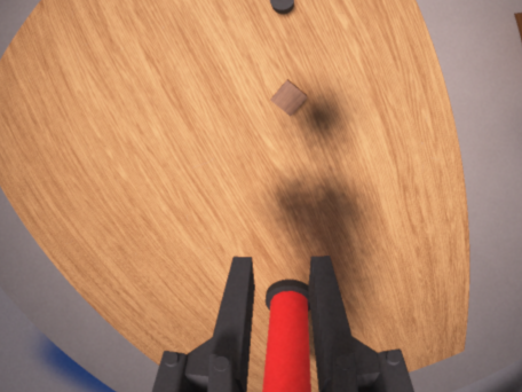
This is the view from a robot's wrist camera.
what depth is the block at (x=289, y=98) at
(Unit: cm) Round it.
Around 31 cm.
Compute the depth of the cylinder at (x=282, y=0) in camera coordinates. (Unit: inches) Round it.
Around 10 in.
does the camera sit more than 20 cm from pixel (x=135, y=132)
Yep
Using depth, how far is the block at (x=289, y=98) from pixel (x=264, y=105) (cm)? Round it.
My estimate is 5 cm.
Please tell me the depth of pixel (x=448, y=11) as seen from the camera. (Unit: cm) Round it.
Around 89 cm.
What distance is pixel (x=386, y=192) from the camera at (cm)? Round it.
It's 38 cm away.
